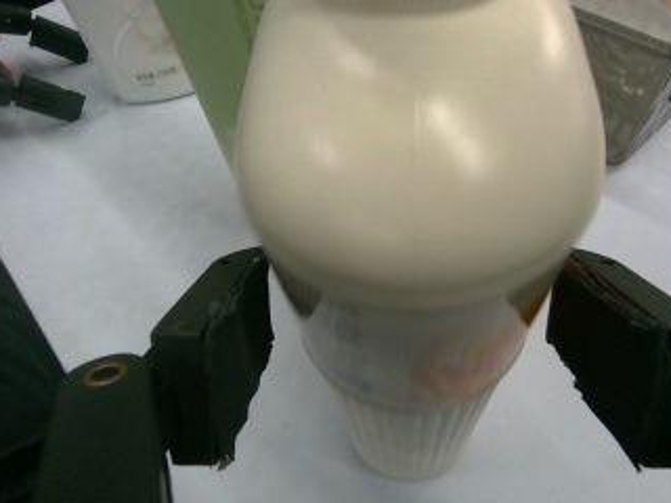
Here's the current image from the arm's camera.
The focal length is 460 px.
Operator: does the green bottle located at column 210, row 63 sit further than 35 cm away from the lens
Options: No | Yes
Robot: No
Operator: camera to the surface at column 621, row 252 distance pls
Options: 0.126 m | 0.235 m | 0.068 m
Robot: 0.235 m
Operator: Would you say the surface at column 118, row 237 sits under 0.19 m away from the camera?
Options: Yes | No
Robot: No
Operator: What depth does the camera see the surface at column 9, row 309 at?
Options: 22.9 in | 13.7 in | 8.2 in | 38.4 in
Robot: 13.7 in
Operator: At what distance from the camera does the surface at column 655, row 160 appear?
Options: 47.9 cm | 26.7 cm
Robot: 26.7 cm
